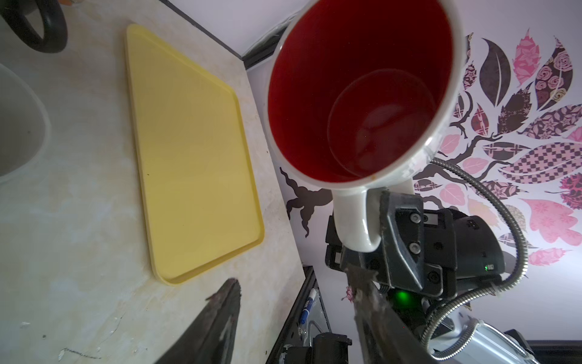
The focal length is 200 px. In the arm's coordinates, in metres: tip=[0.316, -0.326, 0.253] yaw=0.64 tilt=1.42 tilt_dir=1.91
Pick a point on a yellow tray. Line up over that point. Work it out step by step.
Yellow tray: at (199, 188)
Spot straight below the gripper: (35, 337)
Gap right in the picture: about 0.081 m
Gap up in the picture: about 0.208 m
Picture right, in the arm's axes = (cos(yaw), sin(yaw)) = (cos(0.64), sin(0.64)) = (0.802, 0.597)
Picture up, in the arm's axes = (-sin(yaw), cos(yaw)) = (-0.597, 0.802)
Move = gap right * picture right + gap up * picture up = 0.081 * (0.802, 0.597) + 0.208 * (-0.597, 0.802) = (-0.059, 0.215) m
Goal = tip + move = (0.316, -0.326) + (-0.059, 0.215) = (0.257, -0.111) m
Length of the move = sqrt((-0.059)^2 + 0.215^2) = 0.223 m
Lined up to begin with (within 0.02 m)? 0.223 >= 0.02, so no
